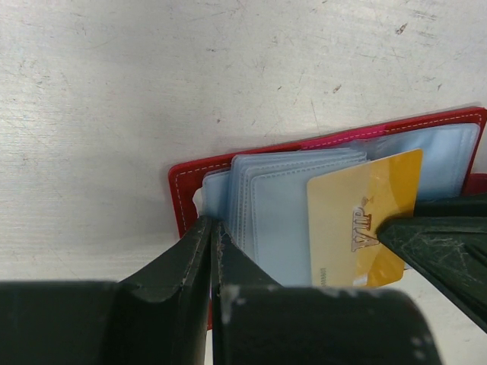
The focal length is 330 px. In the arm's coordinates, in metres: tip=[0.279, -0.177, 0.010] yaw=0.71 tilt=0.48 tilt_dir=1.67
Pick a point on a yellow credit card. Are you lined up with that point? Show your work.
Yellow credit card: pixel (364, 194)
Going straight down, the gripper lands at: (208, 217)
Offset right in the image ≈ 0.072 m
Offset up in the image ≈ 0.009 m
Image right, in the arm's axes = (cos(yaw), sin(yaw)) = (cos(0.71), sin(0.71)) = (0.758, 0.652)
Image up, in the arm's axes = (-sin(yaw), cos(yaw)) = (-0.652, 0.758)
Move = offset right × image right + offset up × image up = 0.072 × (0.758, 0.652) + 0.009 × (-0.652, 0.758) = (0.049, 0.054) m
Goal = tip + move = (0.279, -0.177) + (0.049, 0.054) = (0.328, -0.123) m
Length of the move = √(0.049² + 0.054²) = 0.073 m
Lined up (within 0.02 m)? 0.073 ≥ 0.02, so no
